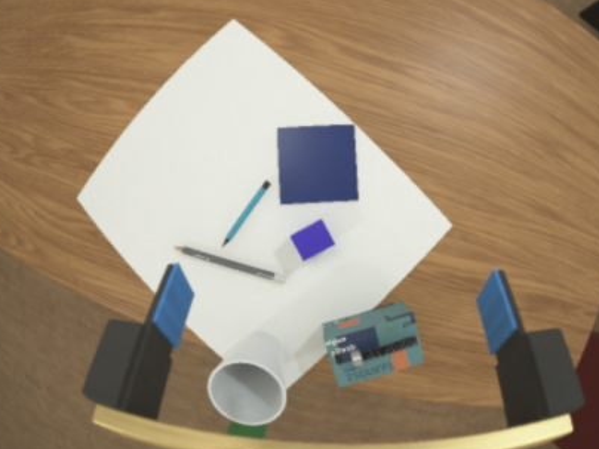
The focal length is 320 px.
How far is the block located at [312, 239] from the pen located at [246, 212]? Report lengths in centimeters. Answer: 8.2 cm
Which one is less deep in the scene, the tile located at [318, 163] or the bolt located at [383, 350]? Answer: the bolt
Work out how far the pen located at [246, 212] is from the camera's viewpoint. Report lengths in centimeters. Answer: 36.1 cm
